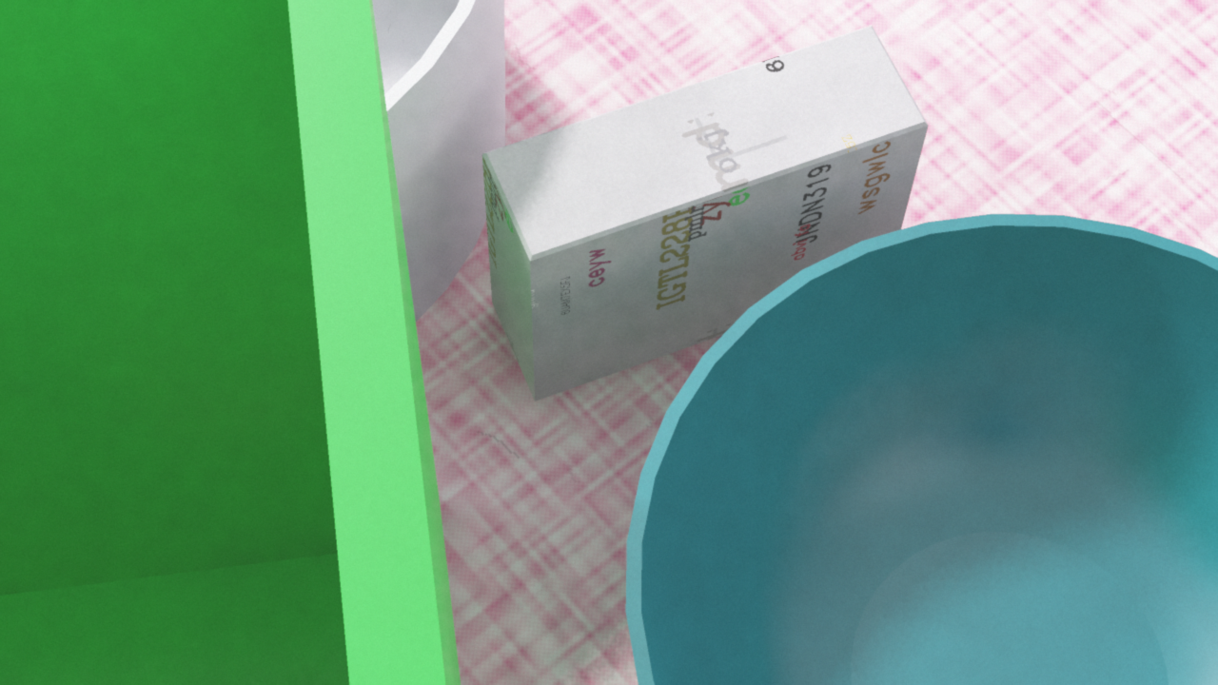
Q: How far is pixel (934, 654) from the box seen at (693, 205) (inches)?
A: Roughly 4.5 inches
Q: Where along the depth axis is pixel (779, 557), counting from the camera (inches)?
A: Roughly 18.7 inches
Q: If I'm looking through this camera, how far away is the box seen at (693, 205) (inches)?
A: Roughly 17.9 inches
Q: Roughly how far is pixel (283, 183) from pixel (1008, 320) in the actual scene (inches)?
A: Roughly 7.6 inches
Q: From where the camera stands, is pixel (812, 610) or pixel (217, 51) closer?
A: Pixel (217, 51)
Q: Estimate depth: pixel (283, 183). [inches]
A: Roughly 13.7 inches
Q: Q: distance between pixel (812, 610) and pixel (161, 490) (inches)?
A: Roughly 5.7 inches
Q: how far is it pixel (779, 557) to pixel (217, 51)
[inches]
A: Roughly 8.1 inches
